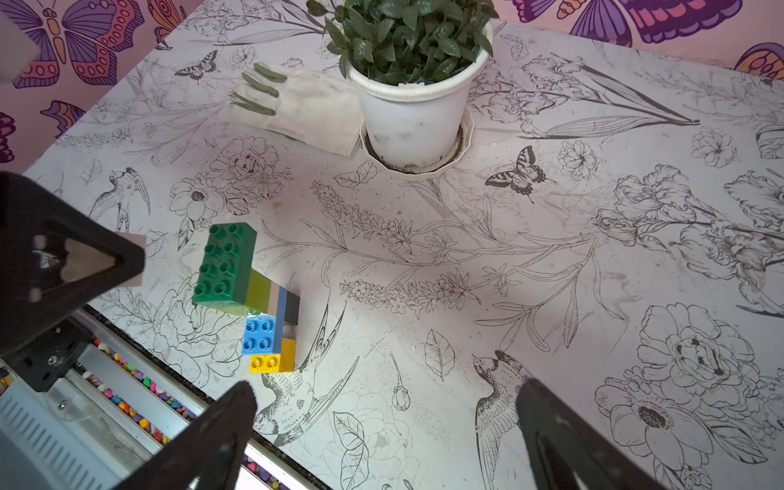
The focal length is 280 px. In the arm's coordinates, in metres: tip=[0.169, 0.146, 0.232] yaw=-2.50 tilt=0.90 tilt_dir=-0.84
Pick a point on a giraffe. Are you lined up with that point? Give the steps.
Giraffe: at (255, 297)
Where the gripper would land if it went straight down: (409, 383)
Gap right in the picture ≈ -0.131 m
Gap up in the picture ≈ 0.065 m
Picture right, in the arm's axes = (cos(yaw), sin(yaw)) = (cos(-2.50), sin(-2.50)) = (-0.801, -0.598)
Picture up, in the arm's axes = (-sin(yaw), cos(yaw)) = (0.598, -0.801)
Move = gap right * picture right + gap up * picture up = -0.131 * (-0.801, -0.598) + 0.065 * (0.598, -0.801) = (0.144, 0.026) m
New position = tip + move = (0.169, 0.146) + (0.144, 0.026) = (0.313, 0.172) m
Length of the move = sqrt(0.144^2 + 0.026^2) = 0.146 m
Lined up (within 0.02 m)? 0.146 >= 0.02, so no
